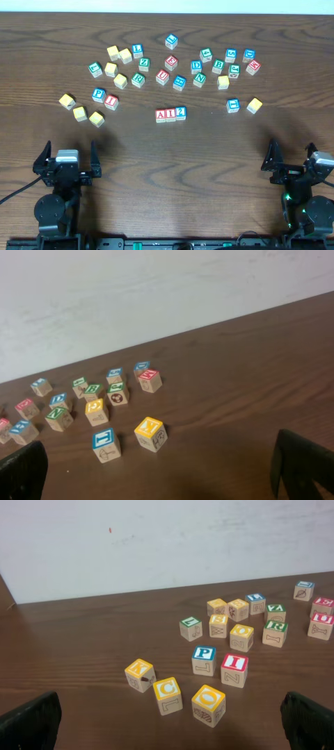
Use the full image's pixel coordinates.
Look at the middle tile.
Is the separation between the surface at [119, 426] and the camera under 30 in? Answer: yes
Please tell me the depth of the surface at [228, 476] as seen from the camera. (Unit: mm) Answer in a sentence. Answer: The surface at [228, 476] sits 254 mm from the camera.
